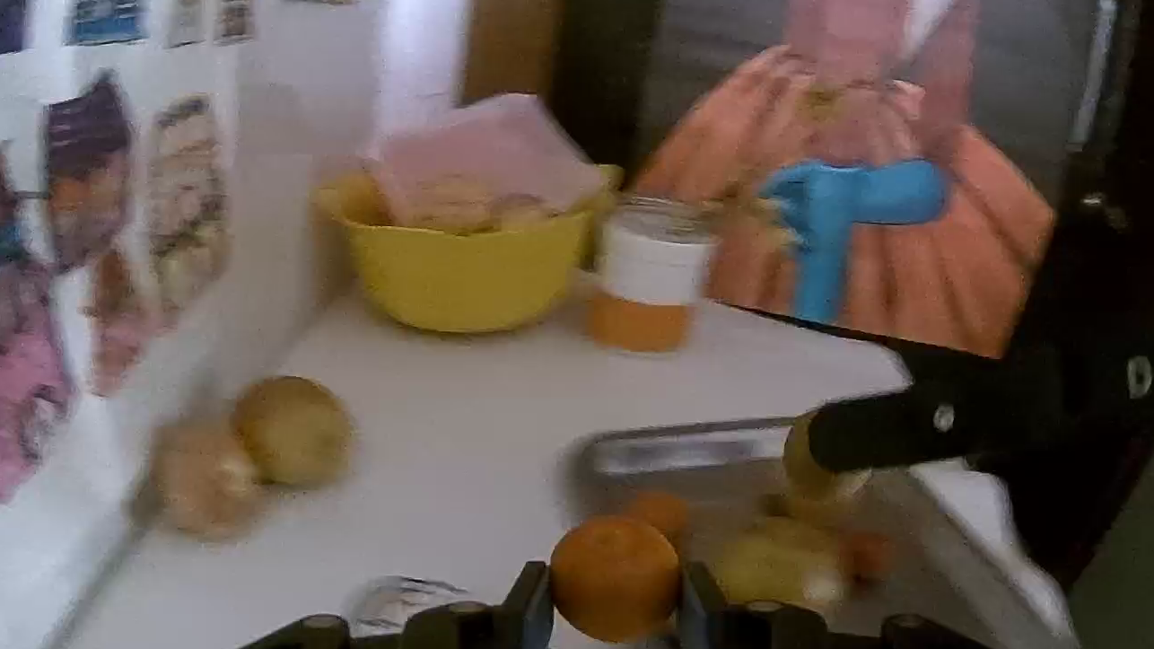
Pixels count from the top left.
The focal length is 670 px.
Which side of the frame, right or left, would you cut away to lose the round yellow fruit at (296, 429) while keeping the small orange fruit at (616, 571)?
left

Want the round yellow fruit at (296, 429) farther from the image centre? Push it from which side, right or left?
right

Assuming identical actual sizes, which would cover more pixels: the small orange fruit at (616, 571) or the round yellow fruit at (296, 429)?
the small orange fruit

